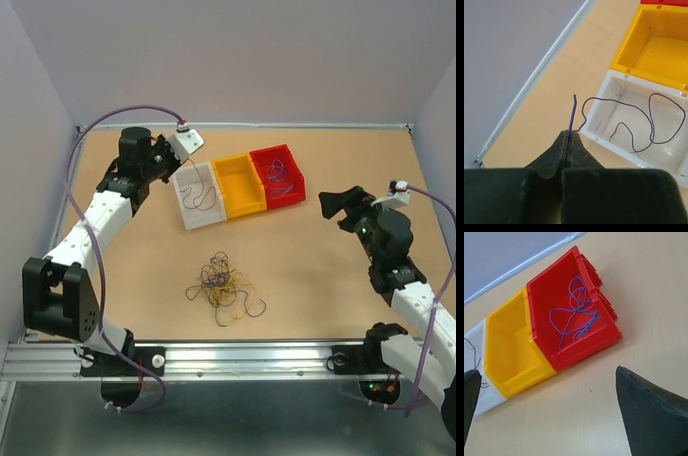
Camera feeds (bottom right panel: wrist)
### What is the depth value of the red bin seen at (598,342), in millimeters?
roughly 349 millimeters

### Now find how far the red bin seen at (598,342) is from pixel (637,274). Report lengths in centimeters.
roughly 14.4 centimeters

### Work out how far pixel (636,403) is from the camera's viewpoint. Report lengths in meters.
roughly 0.114 meters

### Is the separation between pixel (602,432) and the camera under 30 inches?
yes

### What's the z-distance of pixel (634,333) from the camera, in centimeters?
roughly 36.0 centimeters

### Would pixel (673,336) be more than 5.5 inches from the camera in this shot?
yes

